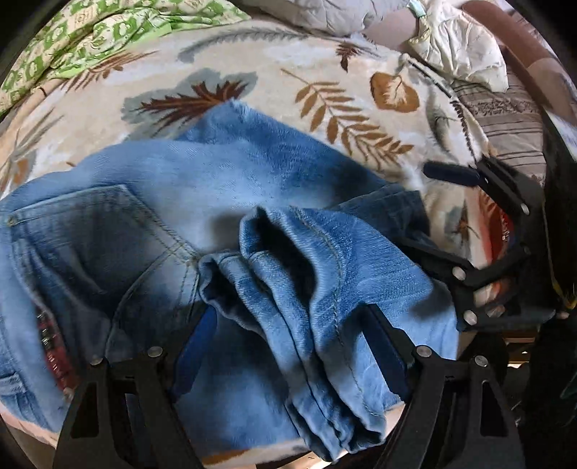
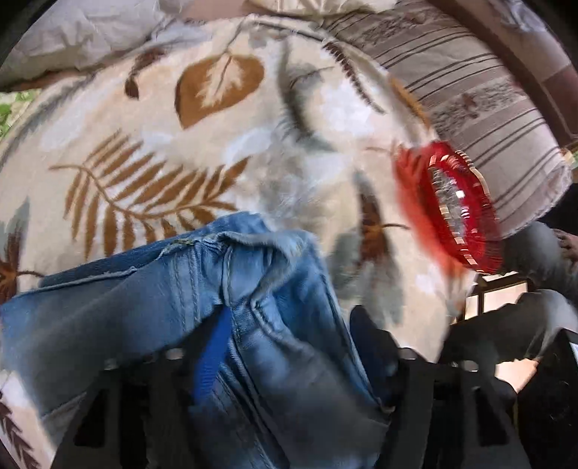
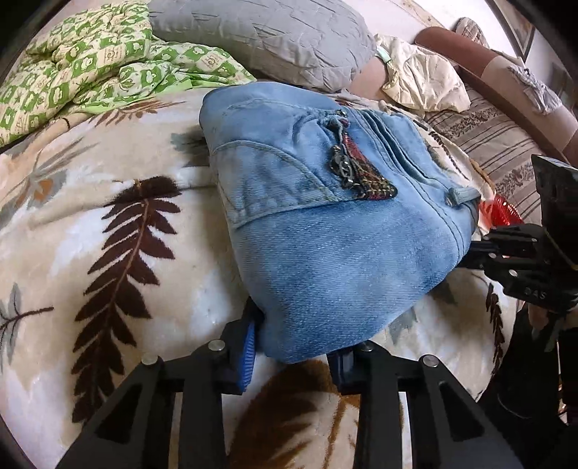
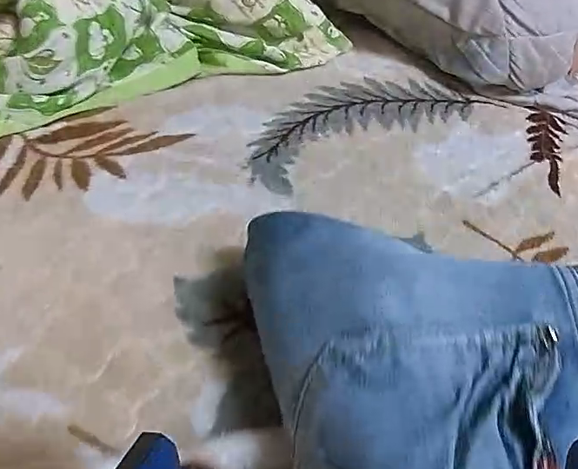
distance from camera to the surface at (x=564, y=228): 14 inches
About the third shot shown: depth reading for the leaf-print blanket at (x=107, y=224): 5 inches
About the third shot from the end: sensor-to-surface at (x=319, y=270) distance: 5 inches
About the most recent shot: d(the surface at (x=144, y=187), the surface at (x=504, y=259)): 9 inches
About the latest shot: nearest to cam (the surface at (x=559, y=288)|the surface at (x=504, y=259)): the surface at (x=559, y=288)
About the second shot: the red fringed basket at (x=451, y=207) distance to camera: 11 inches
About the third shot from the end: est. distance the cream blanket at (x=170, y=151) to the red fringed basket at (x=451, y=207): 14 inches
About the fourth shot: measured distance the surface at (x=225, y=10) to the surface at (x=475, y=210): 10 inches
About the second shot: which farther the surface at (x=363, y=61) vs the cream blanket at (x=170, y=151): the surface at (x=363, y=61)
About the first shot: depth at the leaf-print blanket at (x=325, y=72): 9 inches
